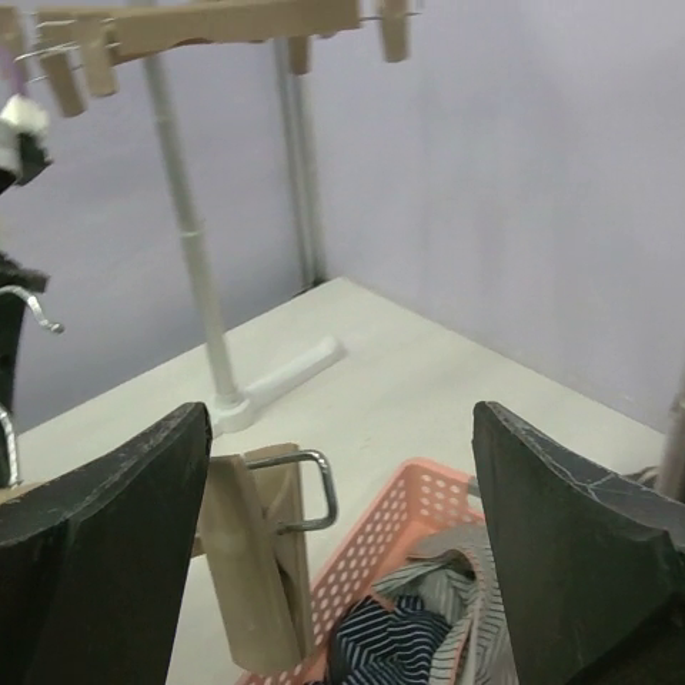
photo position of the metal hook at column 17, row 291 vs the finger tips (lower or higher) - higher
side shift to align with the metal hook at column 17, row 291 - left 14.2 centimeters
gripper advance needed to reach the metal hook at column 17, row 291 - 10.6 centimeters
